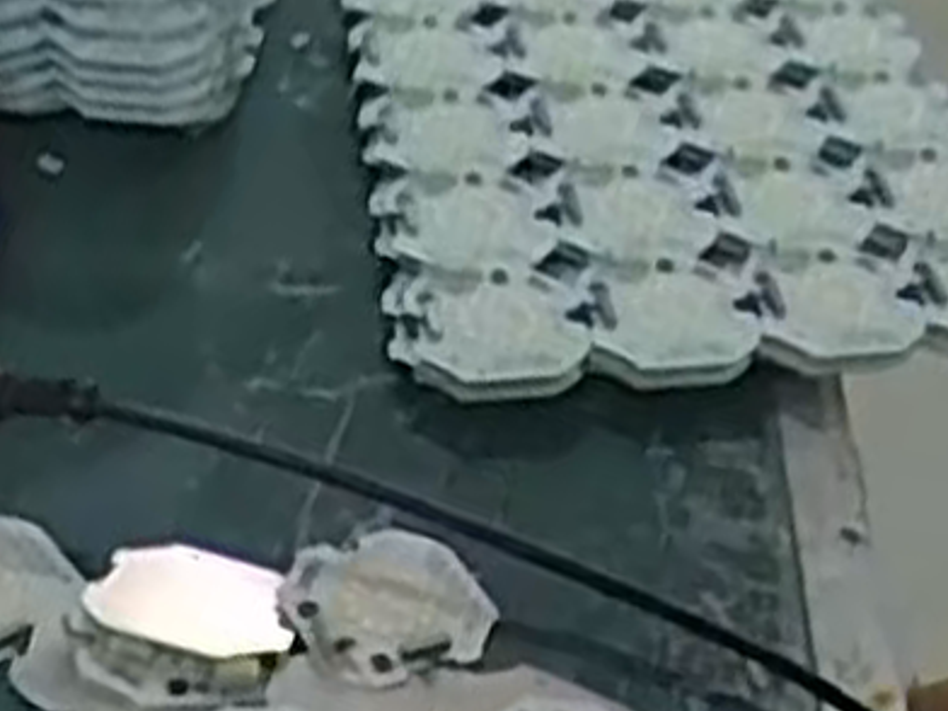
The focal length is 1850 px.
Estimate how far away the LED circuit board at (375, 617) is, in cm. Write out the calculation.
Endpoints: (279, 606), (497, 606)
True size ~ 5.2 cm
Apparent size = 497 - 279 = 218 px
Depth = focal length * true size / apparent size = 1850 * 5.2 / 218 = 44.1 cm
